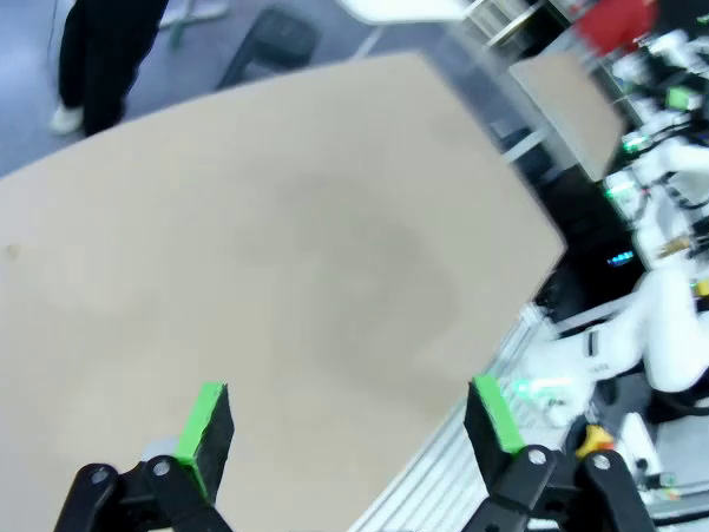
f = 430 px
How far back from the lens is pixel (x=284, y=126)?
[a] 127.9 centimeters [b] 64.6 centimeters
[b] 64.6 centimeters
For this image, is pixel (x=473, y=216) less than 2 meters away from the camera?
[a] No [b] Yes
[b] Yes
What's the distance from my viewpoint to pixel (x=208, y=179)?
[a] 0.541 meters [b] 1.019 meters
[a] 0.541 meters
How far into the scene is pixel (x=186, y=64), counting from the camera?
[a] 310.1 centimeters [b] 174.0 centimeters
[b] 174.0 centimeters
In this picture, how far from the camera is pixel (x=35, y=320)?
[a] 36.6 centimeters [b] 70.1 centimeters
[a] 36.6 centimeters
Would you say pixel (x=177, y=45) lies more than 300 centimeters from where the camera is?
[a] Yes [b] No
[b] No
